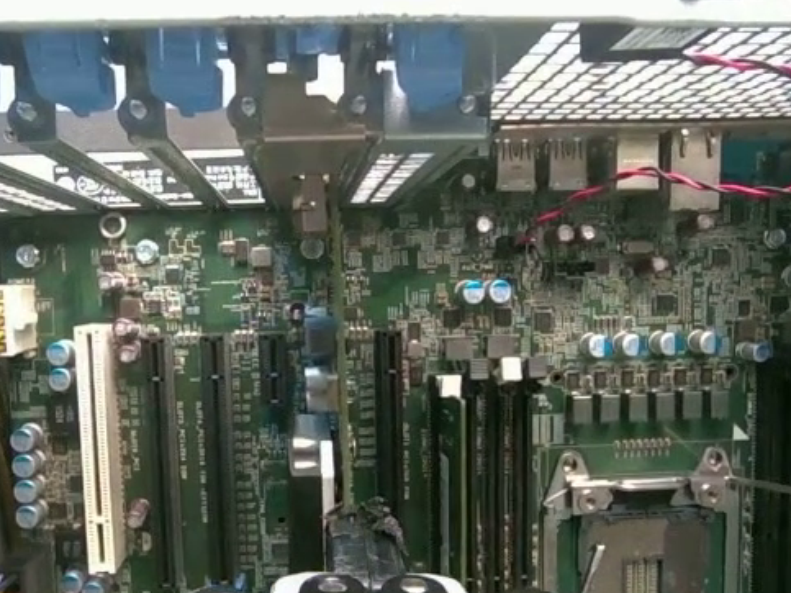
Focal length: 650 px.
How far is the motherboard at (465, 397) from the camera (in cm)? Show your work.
Physical size ≈ 27.3 cm
Endpoints: (14, 383), (755, 407)
Size in the image = √((755 - 14)² + (407 - 383)²) = 741 px
Depth = focal length × physical size / size in the image = 650 × 27.3 / 741 = 23.9 cm
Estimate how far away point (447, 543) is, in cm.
23.3
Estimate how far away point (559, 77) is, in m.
0.153
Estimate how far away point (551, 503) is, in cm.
23.8
